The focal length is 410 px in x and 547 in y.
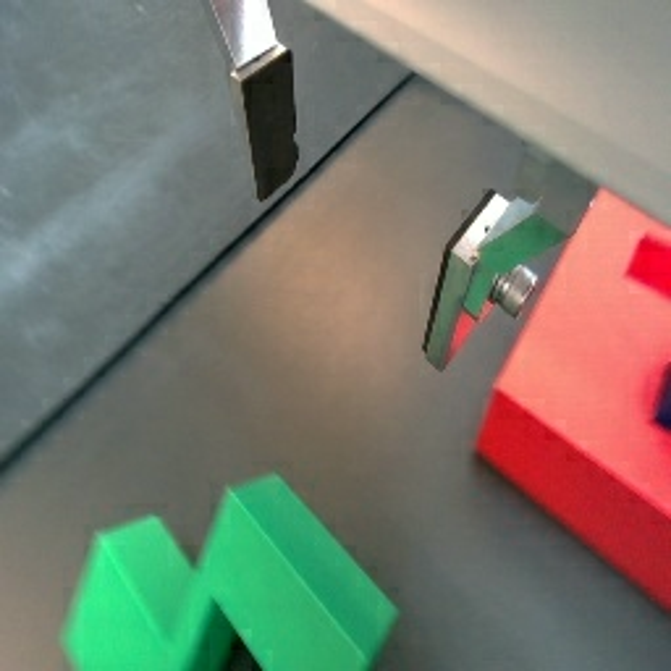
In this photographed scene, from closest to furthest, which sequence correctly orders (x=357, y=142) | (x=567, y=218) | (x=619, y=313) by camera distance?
1. (x=567, y=218)
2. (x=619, y=313)
3. (x=357, y=142)

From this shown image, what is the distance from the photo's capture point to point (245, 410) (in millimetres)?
268

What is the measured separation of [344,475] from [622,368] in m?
0.15

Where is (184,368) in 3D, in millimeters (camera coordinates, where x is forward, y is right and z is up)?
(286, -100, -18)

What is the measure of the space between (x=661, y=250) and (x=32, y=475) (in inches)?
15.79

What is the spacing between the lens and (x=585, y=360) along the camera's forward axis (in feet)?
0.69

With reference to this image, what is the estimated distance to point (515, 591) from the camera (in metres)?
0.21

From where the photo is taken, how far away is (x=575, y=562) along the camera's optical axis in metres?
0.21

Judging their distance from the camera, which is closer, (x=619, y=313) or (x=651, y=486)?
(x=651, y=486)

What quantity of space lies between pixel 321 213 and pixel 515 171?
179mm

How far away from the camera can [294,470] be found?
24.6 centimetres

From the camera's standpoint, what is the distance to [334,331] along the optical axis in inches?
11.58

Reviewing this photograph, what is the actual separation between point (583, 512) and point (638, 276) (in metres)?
0.13

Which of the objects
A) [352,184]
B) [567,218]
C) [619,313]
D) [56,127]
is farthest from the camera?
[352,184]

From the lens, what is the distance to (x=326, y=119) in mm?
389

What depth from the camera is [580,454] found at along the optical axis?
18.8cm

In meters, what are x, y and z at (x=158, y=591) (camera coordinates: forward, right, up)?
(0.169, -0.071, -0.080)

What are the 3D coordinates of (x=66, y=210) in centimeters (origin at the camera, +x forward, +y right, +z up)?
(27.9, -18.0, 6.4)

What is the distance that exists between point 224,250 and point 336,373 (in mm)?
127

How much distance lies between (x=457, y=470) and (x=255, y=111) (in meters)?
0.18

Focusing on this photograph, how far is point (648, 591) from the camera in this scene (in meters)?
0.20

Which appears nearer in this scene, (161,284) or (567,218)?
(567,218)

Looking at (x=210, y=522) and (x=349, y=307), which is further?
(x=349, y=307)
